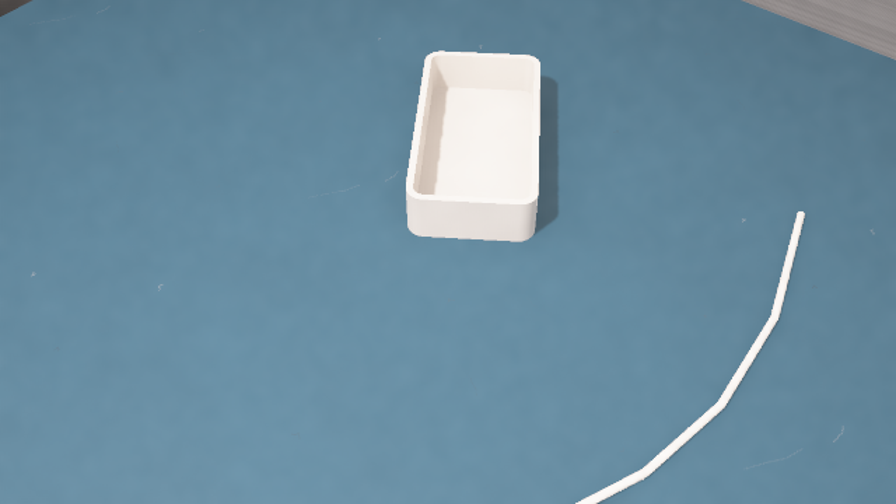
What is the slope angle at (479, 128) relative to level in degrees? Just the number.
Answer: 0
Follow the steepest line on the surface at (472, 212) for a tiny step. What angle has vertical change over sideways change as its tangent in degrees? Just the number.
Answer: 90
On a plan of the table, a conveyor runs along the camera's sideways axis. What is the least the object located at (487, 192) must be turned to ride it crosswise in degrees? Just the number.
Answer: 5
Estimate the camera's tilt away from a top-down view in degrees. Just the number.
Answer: 42
